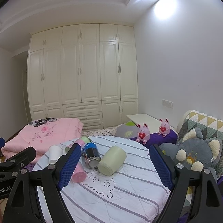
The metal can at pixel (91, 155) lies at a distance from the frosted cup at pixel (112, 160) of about 0.1 metres.
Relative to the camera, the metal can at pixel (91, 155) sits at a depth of 0.4 metres.
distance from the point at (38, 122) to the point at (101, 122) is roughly 1.2 metres
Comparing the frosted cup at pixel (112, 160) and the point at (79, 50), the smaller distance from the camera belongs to the frosted cup at pixel (112, 160).
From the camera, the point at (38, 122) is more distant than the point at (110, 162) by 1.0 metres.
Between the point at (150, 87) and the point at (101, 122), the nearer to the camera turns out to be the point at (150, 87).
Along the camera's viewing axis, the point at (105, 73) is 2.0 metres out.
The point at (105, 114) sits 2.2 metres from the camera.
